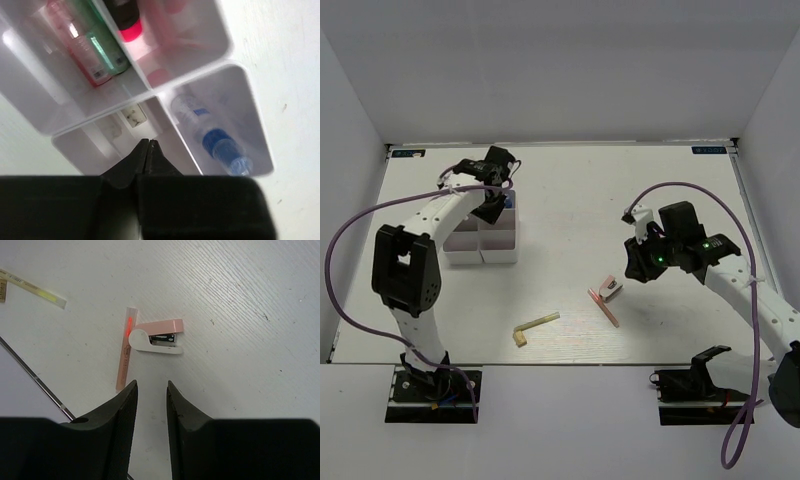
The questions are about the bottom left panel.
Say whether the pink stick at <125, 352> is less than 6 centimetres from the pincer tips.
no

How far forward is the yellowish stick at <35, 288>, measured from the fingertips along where the gripper points (cm)? Leave out the unit.
17.6

The yellowish stick at <35, 288> — left of the gripper or not?
yes

